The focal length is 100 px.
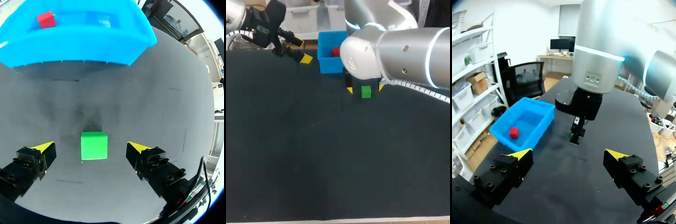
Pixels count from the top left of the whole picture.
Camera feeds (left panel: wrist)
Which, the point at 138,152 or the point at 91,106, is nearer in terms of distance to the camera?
the point at 138,152

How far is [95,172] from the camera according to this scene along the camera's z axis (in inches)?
5.01

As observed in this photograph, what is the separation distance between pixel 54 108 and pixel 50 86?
3.3 cm

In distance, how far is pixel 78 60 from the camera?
4.88 inches

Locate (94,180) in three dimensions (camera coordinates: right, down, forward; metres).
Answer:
(-0.023, 0.109, 0.126)

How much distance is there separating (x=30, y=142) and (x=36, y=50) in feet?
0.425

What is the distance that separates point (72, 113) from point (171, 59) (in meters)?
0.237

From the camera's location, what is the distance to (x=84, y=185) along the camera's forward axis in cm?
12.2

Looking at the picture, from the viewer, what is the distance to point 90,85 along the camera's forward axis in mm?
128

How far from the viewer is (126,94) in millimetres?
141

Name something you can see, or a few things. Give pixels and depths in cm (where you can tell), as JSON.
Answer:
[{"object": "green cube", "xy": [94, 145], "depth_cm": 9.9}, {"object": "box", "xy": [72, 47], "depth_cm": 8.9}, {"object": "red cube", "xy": [45, 20]}]

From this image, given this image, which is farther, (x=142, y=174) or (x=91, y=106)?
(x=91, y=106)

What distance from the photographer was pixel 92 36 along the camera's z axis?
2.88 inches

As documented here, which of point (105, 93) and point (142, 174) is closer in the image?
point (142, 174)

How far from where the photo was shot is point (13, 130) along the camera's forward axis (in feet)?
0.307

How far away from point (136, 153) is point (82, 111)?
83 millimetres

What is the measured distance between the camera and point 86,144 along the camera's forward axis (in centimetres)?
9.8

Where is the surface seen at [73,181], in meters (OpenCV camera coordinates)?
(-0.054, 0.111, 0.118)
